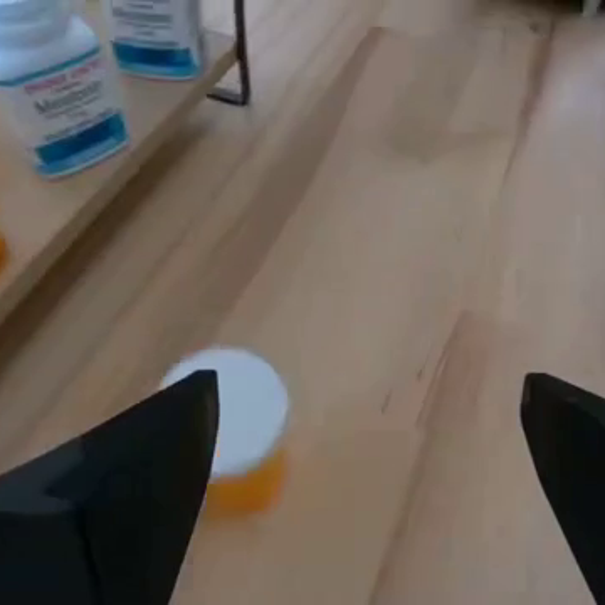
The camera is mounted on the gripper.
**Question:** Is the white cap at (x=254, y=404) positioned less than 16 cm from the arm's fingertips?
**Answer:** yes

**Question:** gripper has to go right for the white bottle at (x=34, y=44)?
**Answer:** no

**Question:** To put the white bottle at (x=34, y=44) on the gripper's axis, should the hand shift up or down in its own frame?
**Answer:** up

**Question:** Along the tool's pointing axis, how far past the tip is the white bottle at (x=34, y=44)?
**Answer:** 5.8 in

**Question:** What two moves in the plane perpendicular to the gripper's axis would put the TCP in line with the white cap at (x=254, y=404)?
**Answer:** left: 1.4 in; down: 1.5 in

